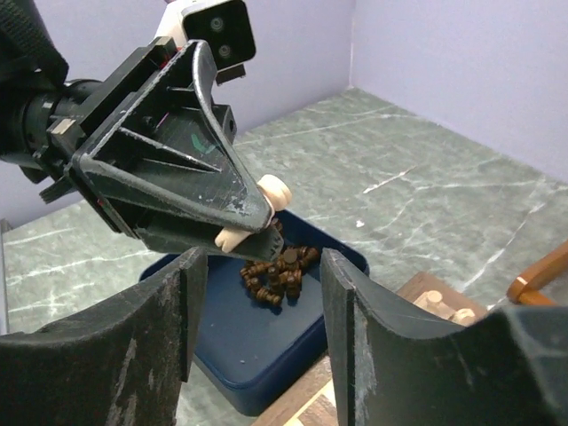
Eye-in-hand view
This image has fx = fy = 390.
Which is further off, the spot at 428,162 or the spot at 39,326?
The spot at 428,162.
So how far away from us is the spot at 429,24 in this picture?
24.6 inches.
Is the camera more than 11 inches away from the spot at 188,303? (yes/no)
No.
